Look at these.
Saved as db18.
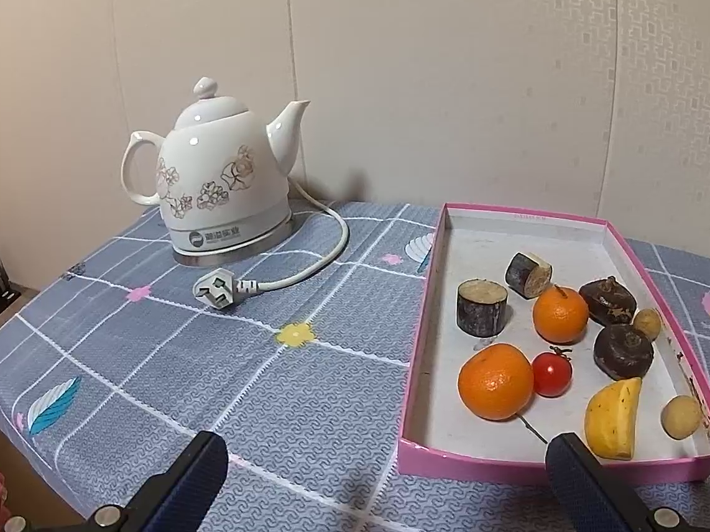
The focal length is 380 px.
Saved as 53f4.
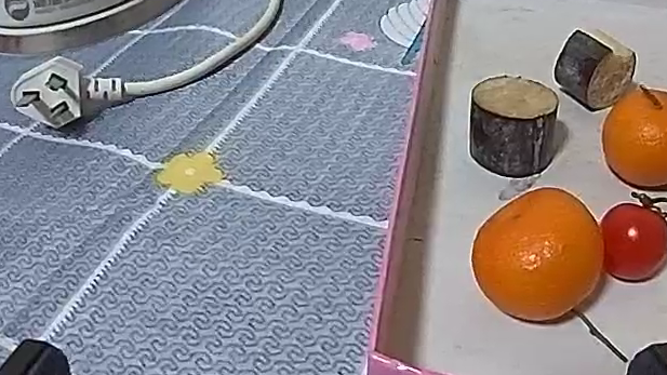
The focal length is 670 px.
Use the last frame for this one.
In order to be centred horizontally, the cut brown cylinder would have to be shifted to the left.
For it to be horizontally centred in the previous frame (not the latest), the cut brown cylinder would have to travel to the left.
